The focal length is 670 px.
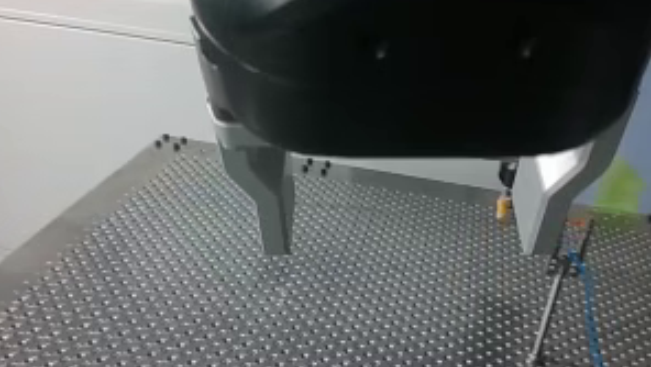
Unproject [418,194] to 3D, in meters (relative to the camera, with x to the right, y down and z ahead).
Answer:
(0.140, 0.016, 0.998)

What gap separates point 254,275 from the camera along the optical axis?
77.0cm

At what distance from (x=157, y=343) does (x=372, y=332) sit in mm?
217

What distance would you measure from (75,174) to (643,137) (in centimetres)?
133.9

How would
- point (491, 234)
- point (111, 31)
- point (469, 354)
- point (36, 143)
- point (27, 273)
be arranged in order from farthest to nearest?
1. point (36, 143)
2. point (111, 31)
3. point (491, 234)
4. point (27, 273)
5. point (469, 354)

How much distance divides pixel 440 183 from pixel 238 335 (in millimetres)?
475

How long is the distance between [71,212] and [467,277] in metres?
0.51

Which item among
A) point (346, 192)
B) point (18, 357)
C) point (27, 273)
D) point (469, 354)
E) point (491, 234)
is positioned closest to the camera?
point (18, 357)

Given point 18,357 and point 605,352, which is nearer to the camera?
point 18,357

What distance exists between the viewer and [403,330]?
700mm

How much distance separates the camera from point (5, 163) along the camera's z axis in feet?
5.89

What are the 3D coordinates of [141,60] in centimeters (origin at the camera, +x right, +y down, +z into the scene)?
(-41.7, -27.9, 156.2)

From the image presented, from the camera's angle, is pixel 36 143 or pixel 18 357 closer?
pixel 18 357

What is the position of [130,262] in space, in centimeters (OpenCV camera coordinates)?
(-22.3, 9.1, 77.5)

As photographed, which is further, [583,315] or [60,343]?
[583,315]

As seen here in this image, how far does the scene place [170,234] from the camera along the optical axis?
83.8 cm

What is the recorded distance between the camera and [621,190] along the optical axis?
1015mm

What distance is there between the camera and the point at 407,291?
2.511 feet

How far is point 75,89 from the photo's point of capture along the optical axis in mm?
1635

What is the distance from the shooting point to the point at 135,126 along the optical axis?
1642 mm

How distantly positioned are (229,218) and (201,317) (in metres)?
0.21

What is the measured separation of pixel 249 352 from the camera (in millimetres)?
652

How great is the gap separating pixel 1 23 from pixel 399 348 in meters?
1.36
